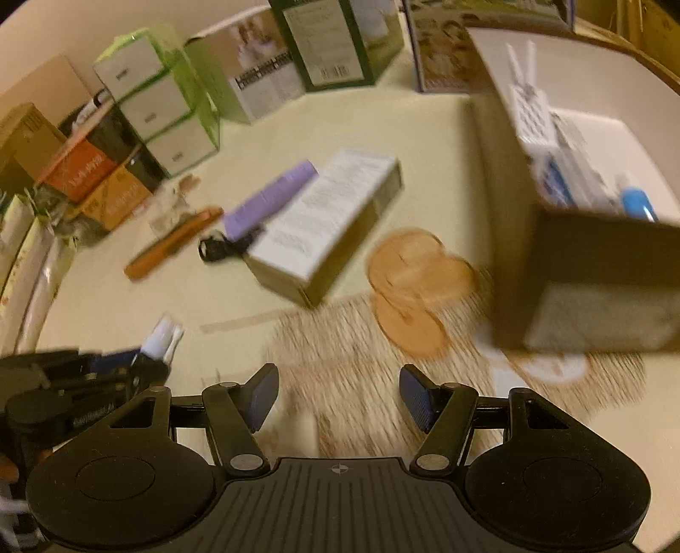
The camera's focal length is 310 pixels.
**Depth to pixel (106,127), please. No need to be exact.**
32 centimetres

**distance from camera to the large brown cardboard box at (595,273)? No need to be exact.**
10 centimetres

**How far off is pixel (289,516) from whoever took this picture? No need to be exact.**
4 centimetres

**How far does pixel (359,289) lie from the point of view of this shot? No need to be exact.**
23 centimetres

**Estimate how far from the lens pixel (254,70) is. No need to be exact.**
40 centimetres

**Distance of pixel (247,321) from camera < 10 centimetres? Write 1 for yes and 0 for no.**
0

**Which object lies further away from the lens, pixel (522,236) or pixel (523,507)?**
pixel (522,236)

